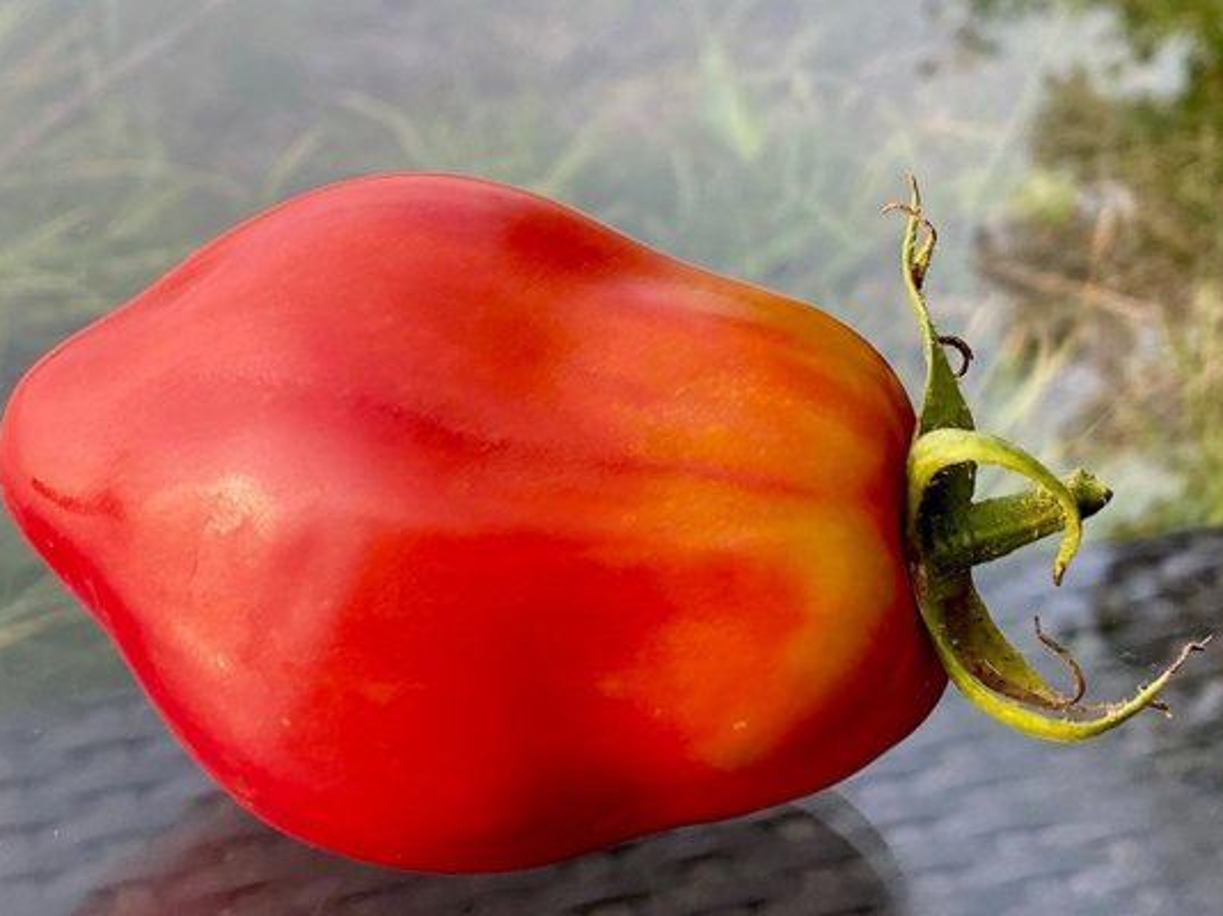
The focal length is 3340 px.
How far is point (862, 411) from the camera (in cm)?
31.9
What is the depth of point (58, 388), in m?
0.332
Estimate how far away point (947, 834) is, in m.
0.358
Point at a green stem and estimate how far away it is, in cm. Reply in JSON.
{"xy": [988, 539], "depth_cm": 31.8}
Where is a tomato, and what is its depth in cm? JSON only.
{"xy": [491, 523], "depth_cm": 30.9}
